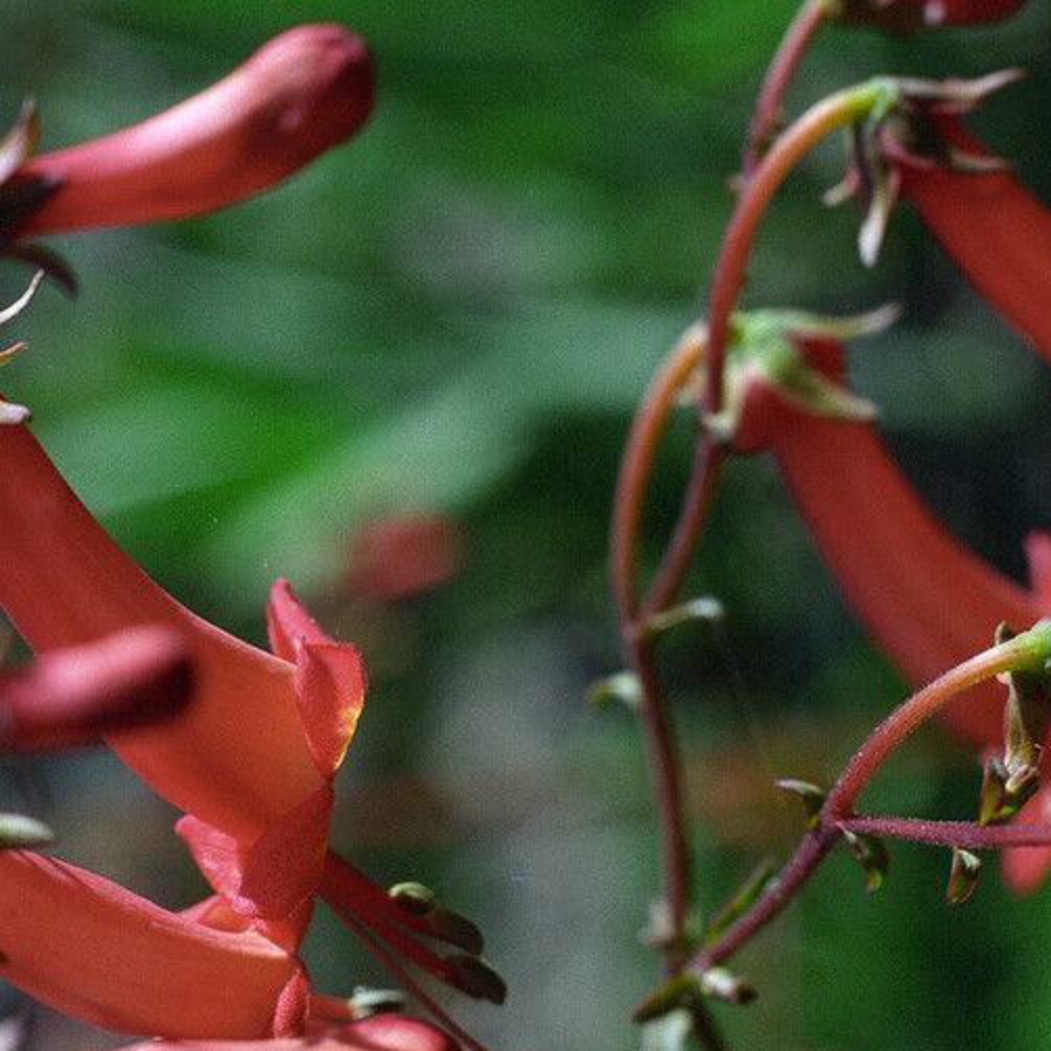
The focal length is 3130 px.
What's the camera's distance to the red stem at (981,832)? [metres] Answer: 0.199 m
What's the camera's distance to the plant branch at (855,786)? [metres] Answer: 0.209 m
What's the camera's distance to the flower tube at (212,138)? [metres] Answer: 0.231 m
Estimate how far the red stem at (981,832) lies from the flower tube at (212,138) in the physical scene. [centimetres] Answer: 7.9 cm
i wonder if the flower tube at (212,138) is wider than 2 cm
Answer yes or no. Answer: no
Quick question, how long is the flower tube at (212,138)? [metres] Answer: 0.029 m
